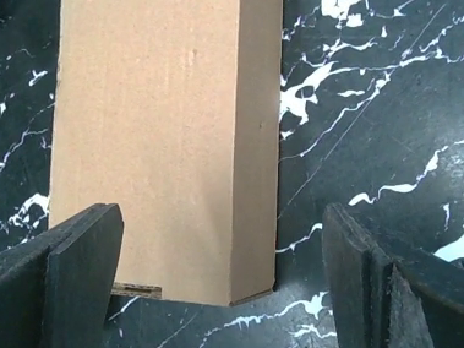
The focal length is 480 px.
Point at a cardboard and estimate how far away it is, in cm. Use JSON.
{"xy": [165, 124], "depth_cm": 20.6}
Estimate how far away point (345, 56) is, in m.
0.232
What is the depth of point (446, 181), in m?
0.209
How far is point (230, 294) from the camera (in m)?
0.187
